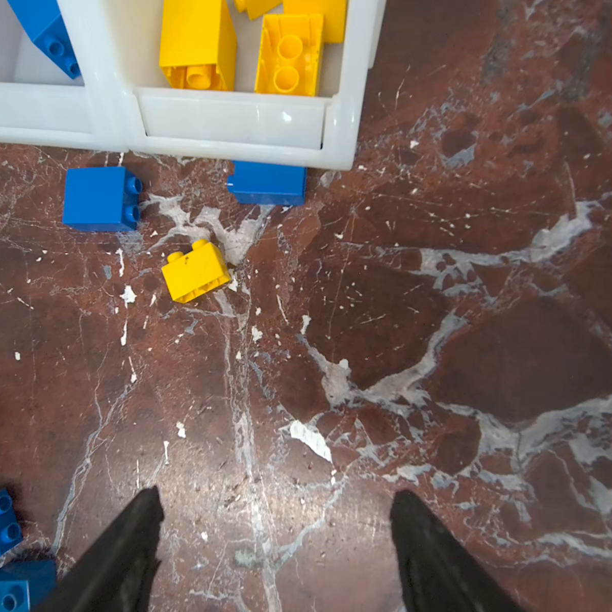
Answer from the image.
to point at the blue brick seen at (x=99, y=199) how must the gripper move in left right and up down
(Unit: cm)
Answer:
9.8 cm to the left, 5.0 cm up
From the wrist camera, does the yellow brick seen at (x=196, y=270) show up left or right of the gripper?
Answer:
left
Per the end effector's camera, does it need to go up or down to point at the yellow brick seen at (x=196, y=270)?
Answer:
up
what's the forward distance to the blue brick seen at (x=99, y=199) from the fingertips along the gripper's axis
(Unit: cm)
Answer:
14.6 cm
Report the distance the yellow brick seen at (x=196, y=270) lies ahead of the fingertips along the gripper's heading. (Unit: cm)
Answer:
11.6 cm
